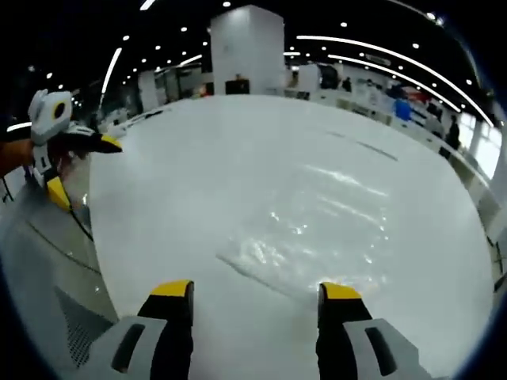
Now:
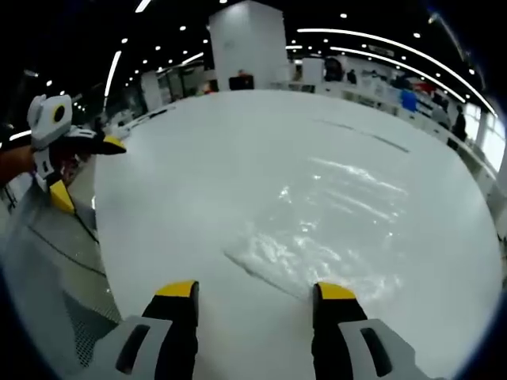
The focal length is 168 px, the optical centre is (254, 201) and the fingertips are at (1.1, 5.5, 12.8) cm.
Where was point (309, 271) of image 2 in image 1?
[299, 272]
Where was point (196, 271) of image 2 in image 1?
[190, 271]
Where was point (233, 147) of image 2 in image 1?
[227, 152]
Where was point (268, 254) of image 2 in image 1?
[259, 256]
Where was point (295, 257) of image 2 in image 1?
[285, 259]
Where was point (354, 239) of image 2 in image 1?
[342, 242]
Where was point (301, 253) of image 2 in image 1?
[291, 255]
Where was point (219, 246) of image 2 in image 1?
[212, 248]
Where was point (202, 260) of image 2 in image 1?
[195, 261]
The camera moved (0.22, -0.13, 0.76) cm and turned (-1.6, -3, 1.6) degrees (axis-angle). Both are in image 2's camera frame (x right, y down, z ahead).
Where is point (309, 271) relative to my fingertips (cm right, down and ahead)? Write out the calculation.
Match in image 1: (299, 272)
Lens distortion: small
With the camera's turn undone = (299, 272) rotated by (1.6, 3, -1.6) degrees = (310, 266)
Shift in y = 266 − 271 = -5 px, too small to triangulate
Depth by eye ≈ 13.2 cm
Right of the camera ≈ 4.8 cm
Down from the camera ≈ 6.1 cm
From the fingertips = (right, down, depth) − fingertips = (4.8, 6.1, 13.2) − (1.1, 5.5, 12.8) = (3.7, 0.6, 0.4) cm
Between the fingers? maybe
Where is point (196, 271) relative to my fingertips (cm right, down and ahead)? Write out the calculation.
Match in image 1: (190, 271)
Lens distortion: too large to triangulate
Depth by eye ≈ 13.9 cm
Right of the camera ≈ -5.3 cm
Down from the camera ≈ 6.5 cm
From the fingertips = (right, down, depth) − fingertips = (-5.3, 6.5, 13.9) − (1.1, 5.5, 12.8) = (-6.4, 1.0, 1.1) cm
Between the fingers? no
